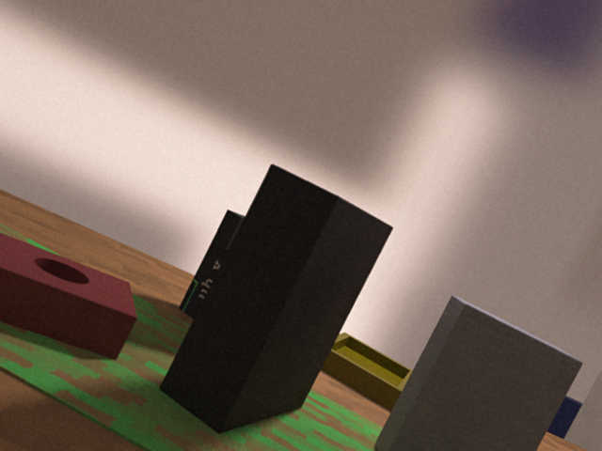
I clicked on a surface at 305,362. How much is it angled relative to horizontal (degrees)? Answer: approximately 90 degrees
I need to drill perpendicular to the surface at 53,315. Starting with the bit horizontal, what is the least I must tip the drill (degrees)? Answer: approximately 0 degrees
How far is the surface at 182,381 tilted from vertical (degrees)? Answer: approximately 0 degrees
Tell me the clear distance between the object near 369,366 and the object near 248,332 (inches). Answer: approximately 5 inches
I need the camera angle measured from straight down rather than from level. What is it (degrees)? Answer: approximately 87 degrees
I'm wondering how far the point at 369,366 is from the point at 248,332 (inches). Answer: approximately 13 inches
